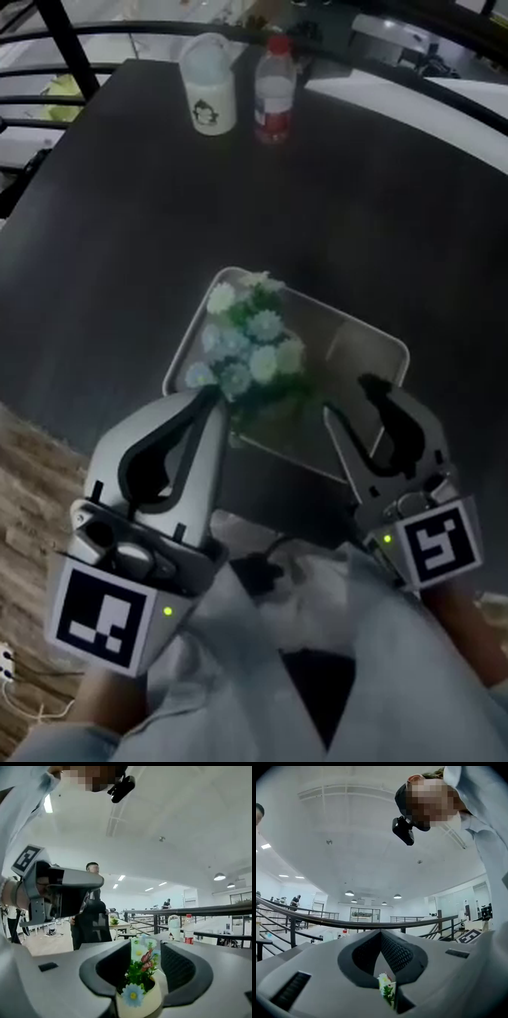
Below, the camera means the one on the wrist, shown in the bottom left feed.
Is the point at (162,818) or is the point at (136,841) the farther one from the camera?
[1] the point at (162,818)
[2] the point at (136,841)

[2]

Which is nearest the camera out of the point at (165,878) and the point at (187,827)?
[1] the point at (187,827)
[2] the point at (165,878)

[1]

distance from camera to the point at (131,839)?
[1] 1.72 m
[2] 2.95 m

[2]

